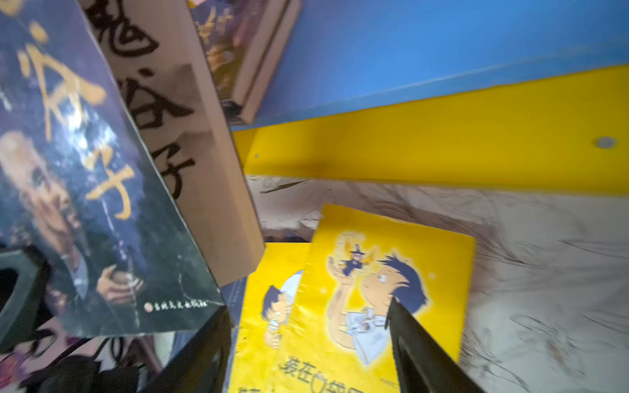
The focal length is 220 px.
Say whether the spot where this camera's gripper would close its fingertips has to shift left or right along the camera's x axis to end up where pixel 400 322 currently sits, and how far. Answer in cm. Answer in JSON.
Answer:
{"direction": "right", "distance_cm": 3.5}

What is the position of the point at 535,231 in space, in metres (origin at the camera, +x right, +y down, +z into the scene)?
(0.181, 0.030, 0.177)

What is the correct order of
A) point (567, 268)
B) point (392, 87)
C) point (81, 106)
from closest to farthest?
point (81, 106), point (392, 87), point (567, 268)

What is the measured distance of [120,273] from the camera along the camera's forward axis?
12.1cm

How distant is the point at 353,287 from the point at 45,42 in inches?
9.27

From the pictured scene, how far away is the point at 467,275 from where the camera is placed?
0.567 ft

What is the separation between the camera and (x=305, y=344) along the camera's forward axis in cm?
20.9

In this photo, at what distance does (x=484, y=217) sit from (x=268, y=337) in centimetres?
24.5

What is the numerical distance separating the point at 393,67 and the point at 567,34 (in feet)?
0.235

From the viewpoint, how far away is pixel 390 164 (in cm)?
26.3

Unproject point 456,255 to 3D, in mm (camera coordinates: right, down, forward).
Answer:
(121, 49, 180)

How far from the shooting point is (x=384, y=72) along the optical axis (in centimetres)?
14.0

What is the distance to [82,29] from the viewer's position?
0.082 metres

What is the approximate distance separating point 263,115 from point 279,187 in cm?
18.2

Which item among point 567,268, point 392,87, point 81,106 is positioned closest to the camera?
point 81,106

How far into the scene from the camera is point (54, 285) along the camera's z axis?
0.141 meters

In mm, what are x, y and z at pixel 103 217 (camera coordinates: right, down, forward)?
(-103, 12, 111)

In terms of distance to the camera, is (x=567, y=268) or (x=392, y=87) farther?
(x=567, y=268)

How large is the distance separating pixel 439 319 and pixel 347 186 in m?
0.170

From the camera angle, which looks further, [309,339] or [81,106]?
[309,339]

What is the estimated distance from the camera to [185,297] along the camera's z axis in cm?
11.4

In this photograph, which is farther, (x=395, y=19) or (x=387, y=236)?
(x=387, y=236)

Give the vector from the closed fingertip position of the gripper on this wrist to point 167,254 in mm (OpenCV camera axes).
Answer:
(-68, -22, 13)

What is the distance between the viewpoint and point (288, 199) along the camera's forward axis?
0.360 meters

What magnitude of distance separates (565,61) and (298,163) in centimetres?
30.0

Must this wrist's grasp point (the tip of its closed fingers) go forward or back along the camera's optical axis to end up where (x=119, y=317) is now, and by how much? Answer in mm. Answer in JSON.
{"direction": "forward", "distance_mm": 39}

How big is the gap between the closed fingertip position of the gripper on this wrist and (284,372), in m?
0.160
